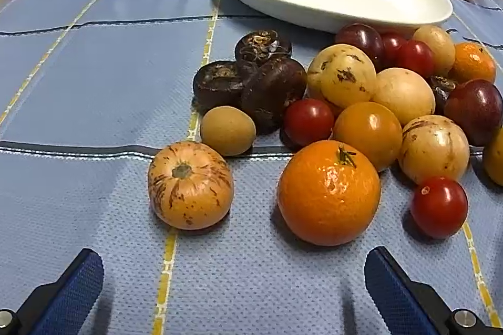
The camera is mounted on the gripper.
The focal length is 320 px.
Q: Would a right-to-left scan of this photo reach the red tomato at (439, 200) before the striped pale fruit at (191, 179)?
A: yes
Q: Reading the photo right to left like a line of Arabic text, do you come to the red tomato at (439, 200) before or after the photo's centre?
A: before
